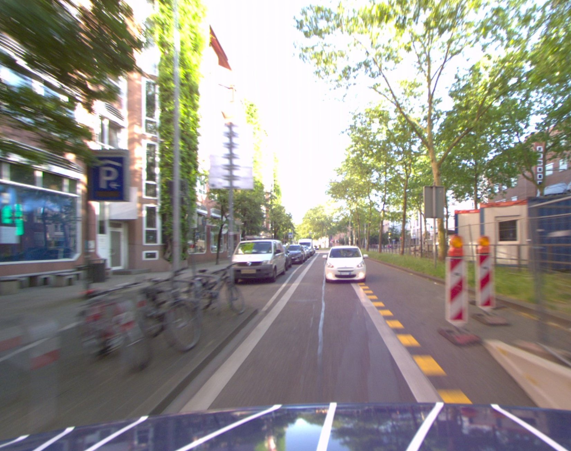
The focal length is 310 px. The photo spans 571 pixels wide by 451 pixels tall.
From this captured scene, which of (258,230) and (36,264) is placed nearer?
(36,264)

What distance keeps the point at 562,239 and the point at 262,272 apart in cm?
1063

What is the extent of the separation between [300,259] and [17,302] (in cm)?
1744

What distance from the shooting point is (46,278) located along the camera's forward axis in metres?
13.5

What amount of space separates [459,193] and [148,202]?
40.6m

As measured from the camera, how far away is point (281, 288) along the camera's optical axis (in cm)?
1251

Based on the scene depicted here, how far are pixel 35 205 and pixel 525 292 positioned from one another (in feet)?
56.8

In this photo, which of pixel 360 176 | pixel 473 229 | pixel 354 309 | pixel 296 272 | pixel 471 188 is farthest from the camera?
pixel 471 188

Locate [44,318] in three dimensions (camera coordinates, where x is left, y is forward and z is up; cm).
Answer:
(549, 827, -222)

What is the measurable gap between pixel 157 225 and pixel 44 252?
19.1 feet

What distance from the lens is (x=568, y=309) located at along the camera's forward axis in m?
6.04

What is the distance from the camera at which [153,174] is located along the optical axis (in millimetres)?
19951

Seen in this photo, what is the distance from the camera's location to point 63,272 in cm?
1475

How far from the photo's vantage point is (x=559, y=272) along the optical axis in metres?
7.53

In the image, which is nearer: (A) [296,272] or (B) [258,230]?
(A) [296,272]

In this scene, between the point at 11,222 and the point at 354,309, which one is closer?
the point at 354,309

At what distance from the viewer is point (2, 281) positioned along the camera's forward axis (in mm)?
11948

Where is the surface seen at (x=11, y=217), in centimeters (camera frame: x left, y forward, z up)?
(954, 1305, 23)

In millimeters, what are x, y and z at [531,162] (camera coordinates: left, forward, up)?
(-21801, 24916, 5564)

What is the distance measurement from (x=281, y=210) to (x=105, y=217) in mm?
35266

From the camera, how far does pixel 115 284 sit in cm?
1456

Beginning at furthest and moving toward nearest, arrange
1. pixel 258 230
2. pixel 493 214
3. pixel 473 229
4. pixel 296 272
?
pixel 258 230
pixel 296 272
pixel 473 229
pixel 493 214

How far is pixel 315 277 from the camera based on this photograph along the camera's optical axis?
15661 millimetres
